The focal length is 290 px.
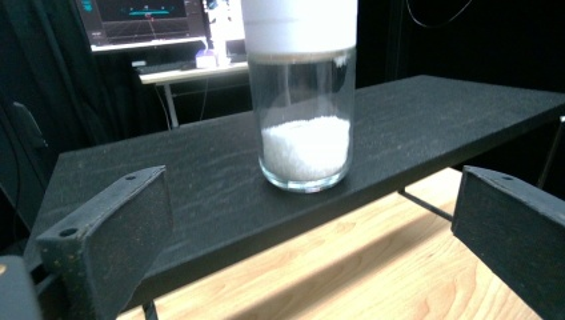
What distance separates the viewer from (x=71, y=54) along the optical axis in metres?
1.628

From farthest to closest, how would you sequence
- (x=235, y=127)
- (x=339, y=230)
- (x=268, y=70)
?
(x=339, y=230) > (x=235, y=127) > (x=268, y=70)

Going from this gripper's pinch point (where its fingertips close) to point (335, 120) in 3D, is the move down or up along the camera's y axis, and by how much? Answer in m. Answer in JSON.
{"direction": "up", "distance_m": 0.029}

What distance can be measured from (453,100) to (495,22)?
3.506ft

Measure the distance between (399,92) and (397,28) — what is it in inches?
47.49

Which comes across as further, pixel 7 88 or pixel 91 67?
pixel 91 67

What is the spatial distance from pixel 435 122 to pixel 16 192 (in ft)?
4.611

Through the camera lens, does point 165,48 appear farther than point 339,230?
Yes

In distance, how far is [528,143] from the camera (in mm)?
1028

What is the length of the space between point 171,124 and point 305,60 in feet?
5.915

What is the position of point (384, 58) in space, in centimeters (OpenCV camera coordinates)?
(52.8, -53.5, 150.2)

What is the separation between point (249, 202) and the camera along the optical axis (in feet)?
0.570

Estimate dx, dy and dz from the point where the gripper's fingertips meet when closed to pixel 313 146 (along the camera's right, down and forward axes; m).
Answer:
(0.007, -0.015, 0.043)

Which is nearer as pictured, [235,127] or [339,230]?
[235,127]

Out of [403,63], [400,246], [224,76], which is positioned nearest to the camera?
[400,246]

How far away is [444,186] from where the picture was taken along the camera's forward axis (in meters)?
0.564

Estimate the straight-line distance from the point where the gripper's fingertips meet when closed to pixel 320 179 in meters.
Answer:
0.055

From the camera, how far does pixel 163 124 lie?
195.8cm

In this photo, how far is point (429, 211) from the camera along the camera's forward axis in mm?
496

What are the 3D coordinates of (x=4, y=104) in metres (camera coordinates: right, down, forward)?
(-1.004, -0.202, 1.038)

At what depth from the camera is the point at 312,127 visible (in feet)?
0.500

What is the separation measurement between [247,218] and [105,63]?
1.947 meters

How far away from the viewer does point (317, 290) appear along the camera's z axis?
0.369m

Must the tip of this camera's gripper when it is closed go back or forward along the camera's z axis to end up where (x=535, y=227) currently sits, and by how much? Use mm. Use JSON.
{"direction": "back", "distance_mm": 49}

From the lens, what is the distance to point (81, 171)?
8.88 inches

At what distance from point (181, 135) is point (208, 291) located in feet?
0.705

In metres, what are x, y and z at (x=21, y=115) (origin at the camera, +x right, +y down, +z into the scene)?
(-1.010, -0.176, 1.111)
